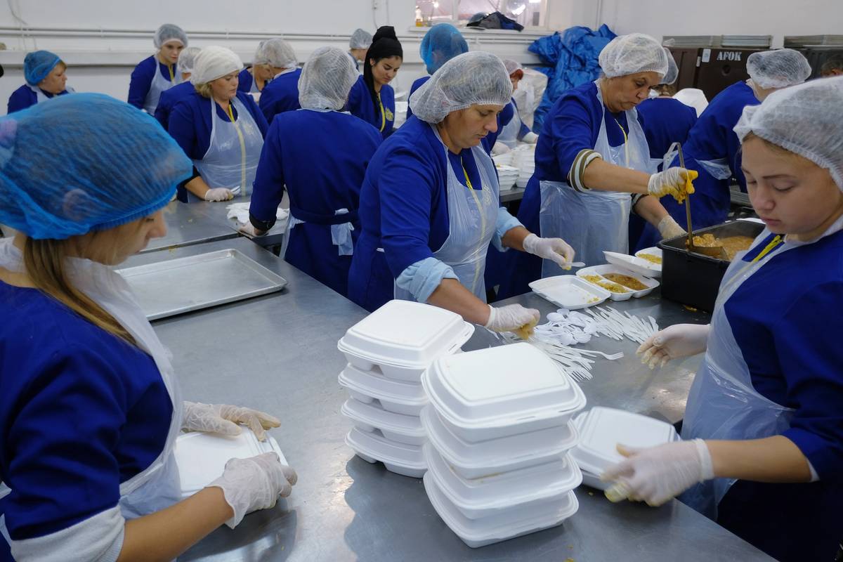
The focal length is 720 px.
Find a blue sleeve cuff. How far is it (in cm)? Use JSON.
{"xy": [424, 277], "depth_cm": 164.5}
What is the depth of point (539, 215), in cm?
268.1
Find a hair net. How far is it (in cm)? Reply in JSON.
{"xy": [462, 87], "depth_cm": 174.0}
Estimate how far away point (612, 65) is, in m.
2.332
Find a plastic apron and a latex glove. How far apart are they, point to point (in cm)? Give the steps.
Plastic apron: at (728, 388), depth ≈ 129.4 cm
Latex glove: at (658, 471), depth ≈ 115.2 cm
Difference across the image ≈ 20.6 cm
Depth difference = 129.4 − 115.2 = 14.2 cm
Straight-line distance = √(difference across the image² + depth difference²) = √(20.6² + 14.2²) = 25.0 cm
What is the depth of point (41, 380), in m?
0.877
